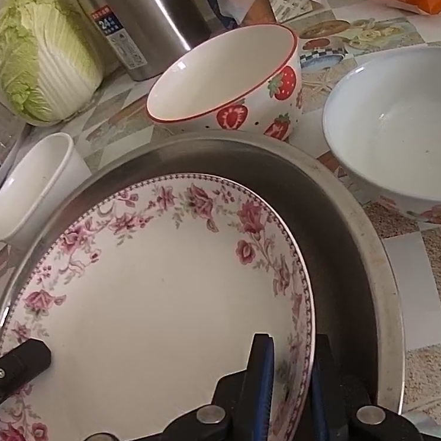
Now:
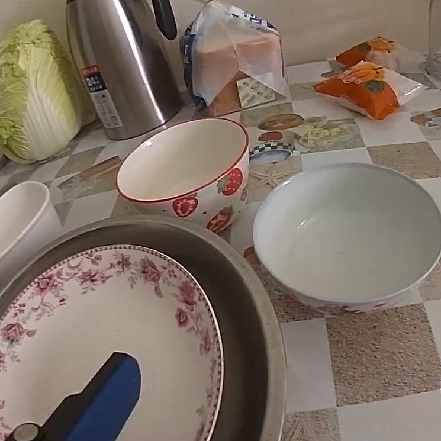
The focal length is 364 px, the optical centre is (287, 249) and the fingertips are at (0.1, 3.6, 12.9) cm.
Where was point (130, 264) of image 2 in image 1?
[173, 197]
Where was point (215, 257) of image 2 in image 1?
[279, 168]
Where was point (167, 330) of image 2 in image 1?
[228, 270]
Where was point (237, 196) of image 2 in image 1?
[293, 102]
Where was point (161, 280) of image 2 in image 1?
[214, 209]
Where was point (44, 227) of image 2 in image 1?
[69, 177]
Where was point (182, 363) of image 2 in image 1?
[252, 310]
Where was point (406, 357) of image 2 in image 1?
out of view
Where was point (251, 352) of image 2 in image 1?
[342, 279]
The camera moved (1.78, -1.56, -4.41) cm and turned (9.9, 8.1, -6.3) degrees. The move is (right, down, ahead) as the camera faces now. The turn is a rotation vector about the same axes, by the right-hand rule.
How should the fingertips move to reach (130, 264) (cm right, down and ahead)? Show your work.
Match in image 1: (173, 197)
Lens distortion: too large to triangulate
Depth by eye ≈ 21.6 cm
Right of the camera ≈ -10.0 cm
Down from the camera ≈ 1.0 cm
From the fingertips = (right, down, depth) − fingertips = (-10.0, 1.0, 21.6) − (0.1, 3.6, 12.9) = (-10.1, -2.6, 8.7) cm
Between the fingers? no
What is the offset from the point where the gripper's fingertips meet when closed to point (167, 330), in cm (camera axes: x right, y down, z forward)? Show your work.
Match in image 1: (228, 270)
Lens distortion: small
With the camera's turn undone = (228, 270) rotated by (-9.9, -8.1, 6.3) degrees = (166, 326)
Shift in y = 326 − 330 = -4 px, too small to triangulate
Depth by eye ≈ 20.2 cm
Right of the camera ≈ -7.1 cm
Down from the camera ≈ 4.8 cm
From the fingertips = (right, down, depth) − fingertips = (-7.1, 4.8, 20.2) − (0.1, 3.6, 12.9) = (-7.2, 1.2, 7.3) cm
Between the fingers? no
